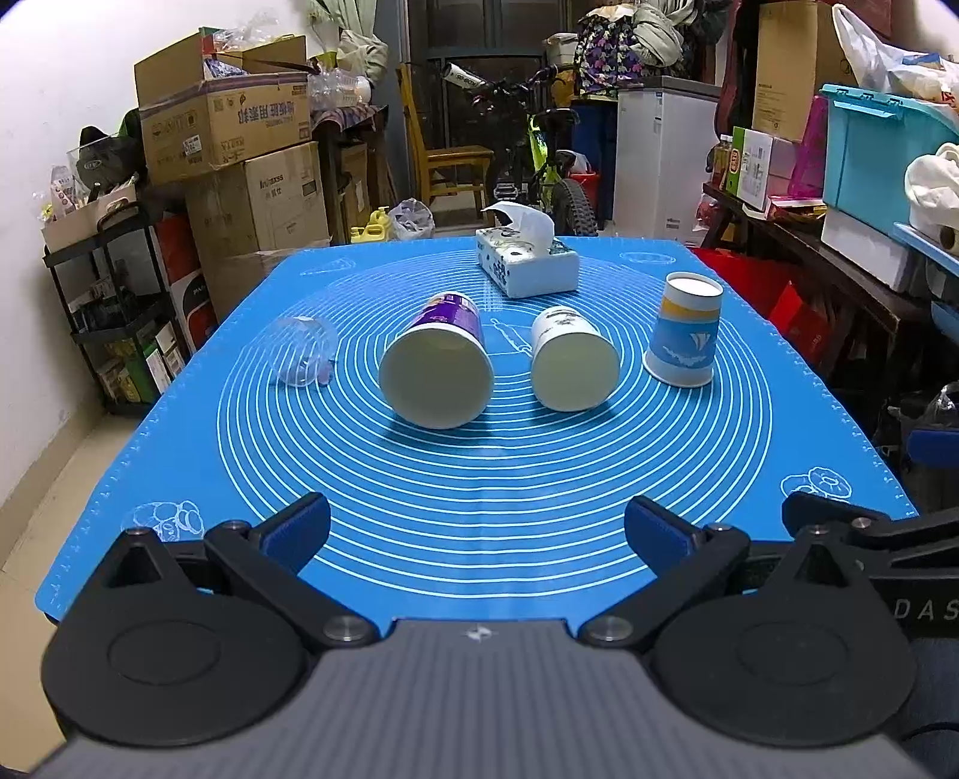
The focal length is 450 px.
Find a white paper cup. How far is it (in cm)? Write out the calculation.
Position in the image: (437, 369)
Edges: (378, 377), (484, 351)
Apparent span = sqrt((484 - 378)^2 + (377 - 351)^2) = 109 px
Physical span ≈ 7.6 cm
Distance = focal length * physical span / apparent span = 450 * 7.6 / 109 = 31.4 cm
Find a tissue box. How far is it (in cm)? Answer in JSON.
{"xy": [524, 274], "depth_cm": 48.7}
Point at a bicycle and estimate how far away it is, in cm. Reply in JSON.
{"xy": [524, 136], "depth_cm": 144.8}
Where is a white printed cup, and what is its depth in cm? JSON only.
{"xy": [681, 353], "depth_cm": 34.7}
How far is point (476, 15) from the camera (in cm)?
225.3
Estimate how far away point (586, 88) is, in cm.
173.7
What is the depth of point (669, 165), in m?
1.333
